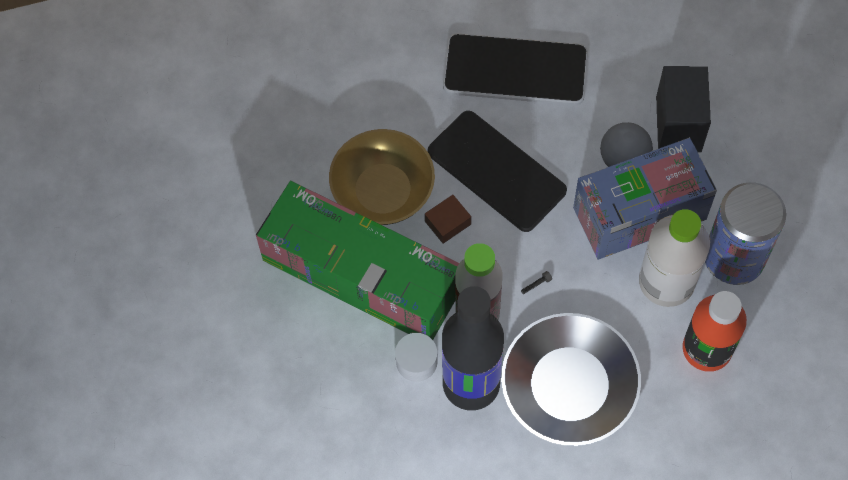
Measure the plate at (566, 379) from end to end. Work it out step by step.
Physical size ≈ 14.1 cm
Opposite edges: (502, 379), (640, 379)
Apparent size = 640 - 502 = 138 px
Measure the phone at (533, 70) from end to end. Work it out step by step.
Physical size ≈ 15.8 cm
Opposite edges: (445, 63), (585, 75)
Apparent size = √((585 - 445)² + (75 - 63)²) = 141 px
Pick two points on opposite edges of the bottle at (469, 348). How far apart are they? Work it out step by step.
Physical size ≈ 5.7 cm
Opposite edges: (442, 348), (502, 348)
Apparent size = 502 - 442 = 60 px
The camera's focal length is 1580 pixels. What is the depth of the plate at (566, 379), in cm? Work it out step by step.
Distance = focal length · physical size / apparent size = 1580 · 14.1 / 138 = 161.4 cm
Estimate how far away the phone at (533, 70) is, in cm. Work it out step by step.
Distance = focal length · physical size / apparent size = 1580 · 15.8 / 141 = 177.0 cm
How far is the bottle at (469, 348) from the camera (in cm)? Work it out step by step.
Distance = focal length · physical size / apparent size = 1580 · 5.7 / 60 = 150.1 cm
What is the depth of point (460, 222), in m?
1.698
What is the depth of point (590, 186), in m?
1.652
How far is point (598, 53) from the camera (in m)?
1.803
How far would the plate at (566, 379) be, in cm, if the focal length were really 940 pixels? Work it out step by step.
Distance = focal length · physical size / apparent size = 940 · 14.1 / 138 = 96.0 cm
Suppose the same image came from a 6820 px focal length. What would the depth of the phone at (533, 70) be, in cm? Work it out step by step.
Distance = focal length · physical size / apparent size = 6820 · 15.8 / 141 = 764.2 cm
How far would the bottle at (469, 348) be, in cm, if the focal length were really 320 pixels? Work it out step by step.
Distance = focal length · physical size / apparent size = 320 · 5.7 / 60 = 30.4 cm
